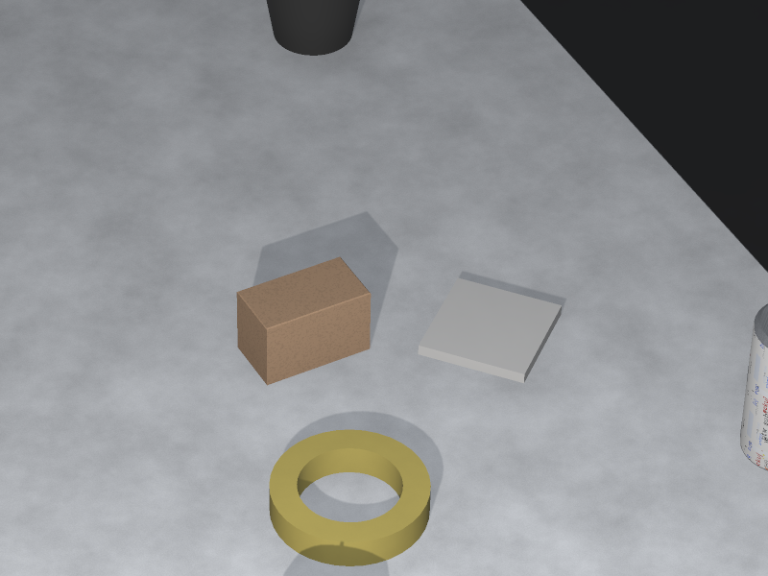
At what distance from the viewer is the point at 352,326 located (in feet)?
8.11

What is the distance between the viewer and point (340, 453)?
7.810ft

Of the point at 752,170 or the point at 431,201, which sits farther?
the point at 752,170

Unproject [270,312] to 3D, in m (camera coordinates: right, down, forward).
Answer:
(-0.084, 0.018, 2.440)

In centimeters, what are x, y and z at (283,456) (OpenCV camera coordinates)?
(-7.2, 12.2, 237.0)

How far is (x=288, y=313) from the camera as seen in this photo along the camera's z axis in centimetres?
243.9

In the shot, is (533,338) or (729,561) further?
(533,338)

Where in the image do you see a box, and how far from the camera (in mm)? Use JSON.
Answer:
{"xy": [303, 320], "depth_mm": 2440}

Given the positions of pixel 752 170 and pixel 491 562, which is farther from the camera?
pixel 752 170

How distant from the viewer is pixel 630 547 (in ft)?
7.68

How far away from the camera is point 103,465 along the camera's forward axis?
2.40 meters

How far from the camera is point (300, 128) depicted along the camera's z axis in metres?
2.70

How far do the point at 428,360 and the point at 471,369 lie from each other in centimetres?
3.4

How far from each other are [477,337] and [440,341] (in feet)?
0.10

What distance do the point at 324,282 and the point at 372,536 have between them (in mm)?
240

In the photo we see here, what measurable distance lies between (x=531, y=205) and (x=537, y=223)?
22 mm

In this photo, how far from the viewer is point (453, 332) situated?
2.50m

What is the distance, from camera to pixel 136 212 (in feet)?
8.58

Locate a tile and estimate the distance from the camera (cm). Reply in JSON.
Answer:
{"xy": [490, 330], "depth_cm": 250.1}
